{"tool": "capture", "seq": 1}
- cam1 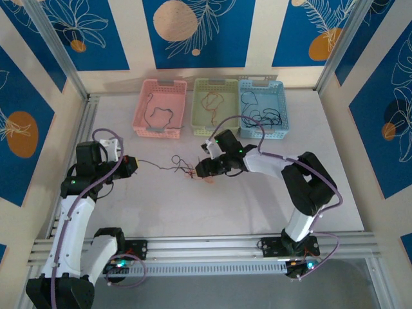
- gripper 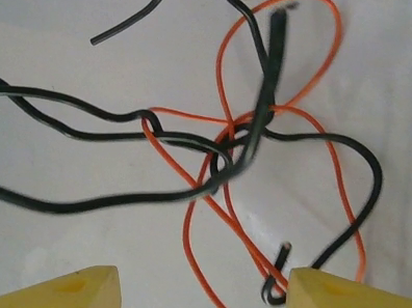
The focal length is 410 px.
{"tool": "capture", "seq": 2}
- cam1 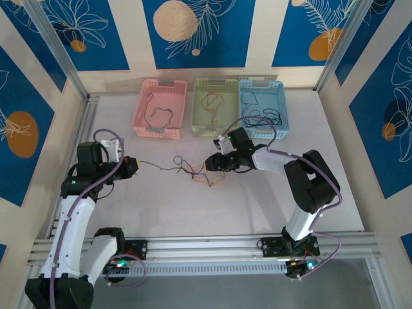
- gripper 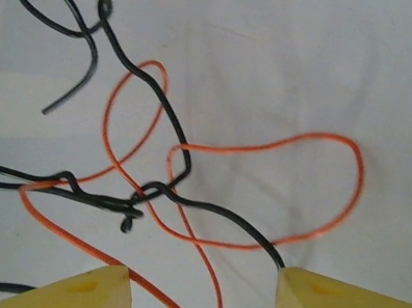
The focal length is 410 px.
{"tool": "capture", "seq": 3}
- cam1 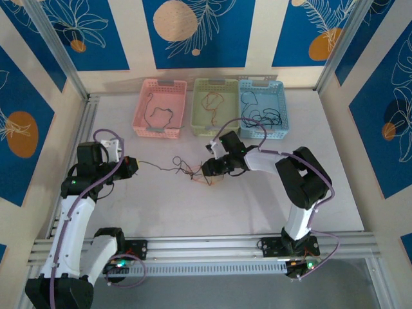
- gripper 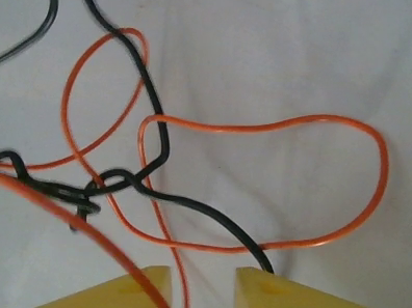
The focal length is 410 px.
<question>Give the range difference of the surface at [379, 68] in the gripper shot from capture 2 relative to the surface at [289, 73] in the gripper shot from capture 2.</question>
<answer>approximately -0.8 inches</answer>
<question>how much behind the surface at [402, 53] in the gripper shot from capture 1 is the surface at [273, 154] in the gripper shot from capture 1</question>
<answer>approximately 1.1 inches</answer>
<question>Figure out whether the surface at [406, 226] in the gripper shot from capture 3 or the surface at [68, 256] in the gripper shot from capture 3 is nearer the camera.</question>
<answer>the surface at [406, 226] in the gripper shot from capture 3</answer>
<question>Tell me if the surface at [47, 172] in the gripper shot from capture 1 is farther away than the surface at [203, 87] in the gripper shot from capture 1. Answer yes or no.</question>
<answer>yes</answer>
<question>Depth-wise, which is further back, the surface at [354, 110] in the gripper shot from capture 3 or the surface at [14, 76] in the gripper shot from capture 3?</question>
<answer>the surface at [14, 76] in the gripper shot from capture 3</answer>
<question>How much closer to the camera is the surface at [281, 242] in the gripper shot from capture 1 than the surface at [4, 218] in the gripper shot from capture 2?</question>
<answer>6.5 inches</answer>
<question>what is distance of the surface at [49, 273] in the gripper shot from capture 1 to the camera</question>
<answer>approximately 10.0 inches</answer>
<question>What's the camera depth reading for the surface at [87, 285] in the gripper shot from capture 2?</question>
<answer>approximately 3.2 inches</answer>
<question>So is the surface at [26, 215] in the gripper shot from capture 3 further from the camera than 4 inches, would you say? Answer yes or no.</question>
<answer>yes</answer>
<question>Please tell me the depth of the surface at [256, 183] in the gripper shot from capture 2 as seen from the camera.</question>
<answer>approximately 6.0 inches</answer>
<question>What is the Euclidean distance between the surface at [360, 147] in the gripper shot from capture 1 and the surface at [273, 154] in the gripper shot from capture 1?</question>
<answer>approximately 1.3 inches</answer>
